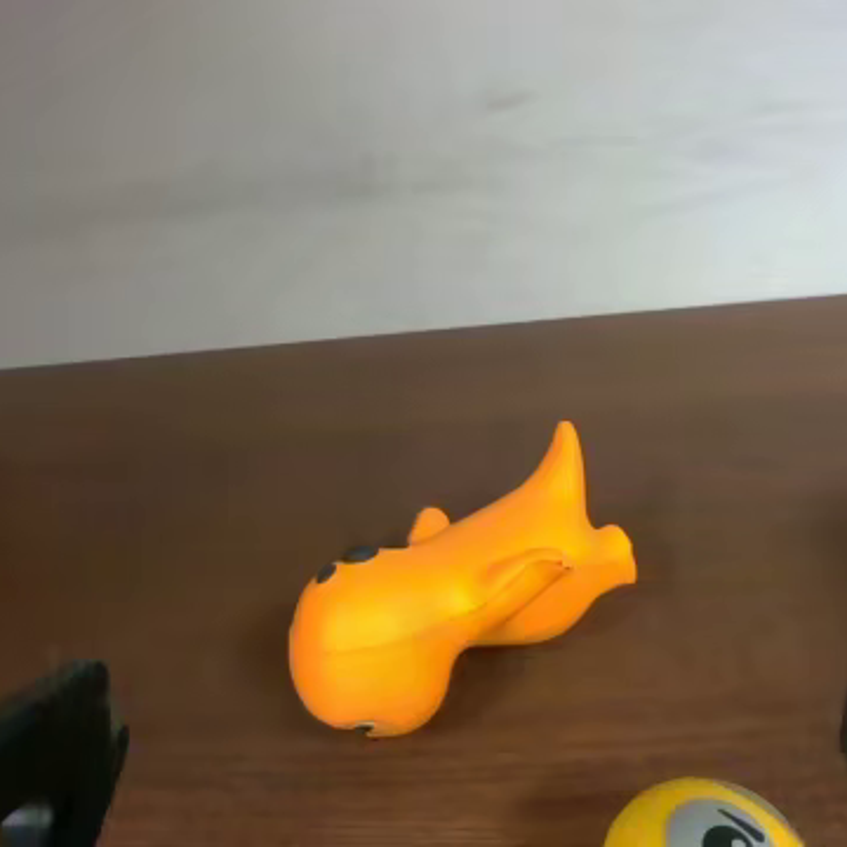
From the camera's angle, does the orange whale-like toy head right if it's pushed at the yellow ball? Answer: Yes
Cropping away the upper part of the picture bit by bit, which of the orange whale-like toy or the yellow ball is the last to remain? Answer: The yellow ball
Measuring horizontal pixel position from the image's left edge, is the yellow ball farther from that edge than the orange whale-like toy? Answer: Yes
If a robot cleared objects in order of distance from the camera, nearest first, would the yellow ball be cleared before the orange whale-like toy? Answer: Yes
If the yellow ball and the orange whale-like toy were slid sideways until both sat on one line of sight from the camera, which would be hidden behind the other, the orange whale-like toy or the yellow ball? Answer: The orange whale-like toy
